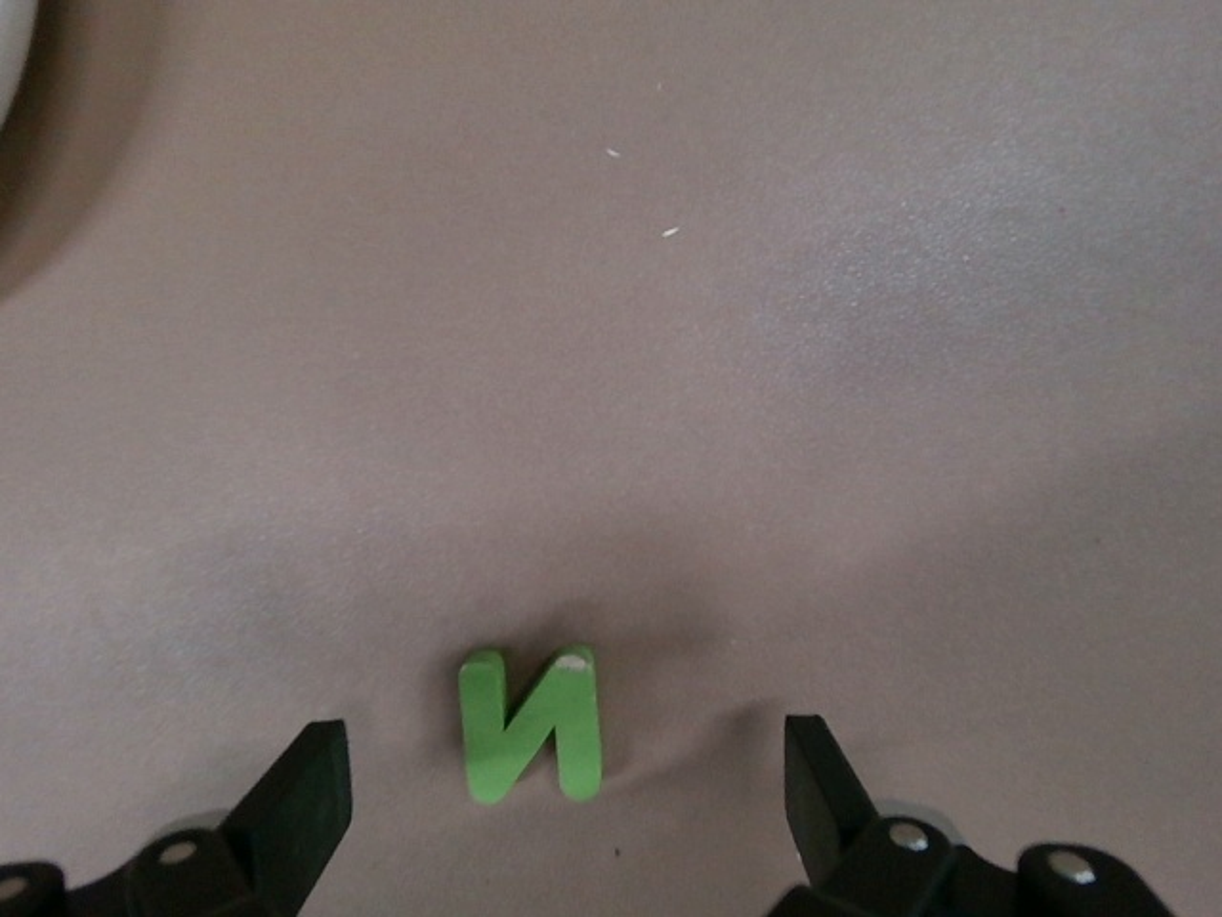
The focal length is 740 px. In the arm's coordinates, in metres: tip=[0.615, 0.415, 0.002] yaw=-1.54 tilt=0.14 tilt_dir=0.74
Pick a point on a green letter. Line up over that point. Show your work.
Green letter: at (562, 705)
Spot straight below the gripper: (566, 730)
Offset right in the picture ~ -0.001 m
Offset up in the picture ~ 0.007 m
Picture right, in the arm's axes = (cos(yaw), sin(yaw)) = (cos(-1.54), sin(-1.54)) = (0.031, -1.000)
Picture up, in the arm's axes = (-sin(yaw), cos(yaw)) = (1.000, 0.031)
Move = offset right * picture right + offset up * picture up = -0.001 * (0.031, -1.000) + 0.007 * (1.000, 0.031) = (0.007, 0.001) m
Target = tip + move = (0.615, 0.415) + (0.007, 0.001) = (0.622, 0.416) m
Length of the move = sqrt(0.007**2 + 0.001**2) = 0.007 m
Already lined up (within 0.02 m)? 0.007 < 0.02, so yes
